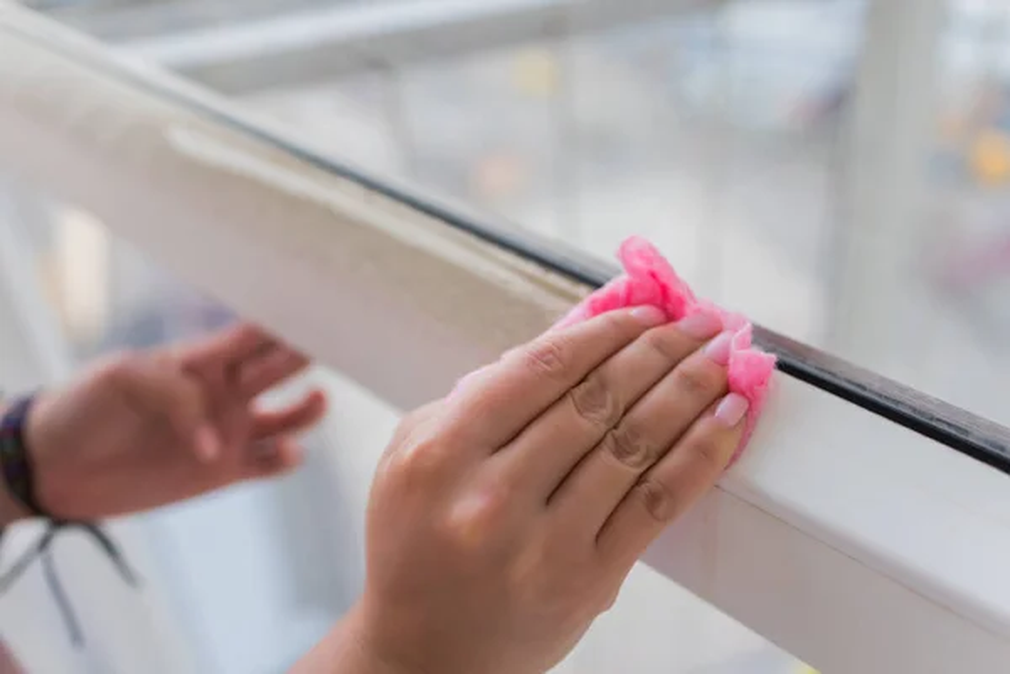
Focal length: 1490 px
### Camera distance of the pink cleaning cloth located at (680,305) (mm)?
490 millimeters

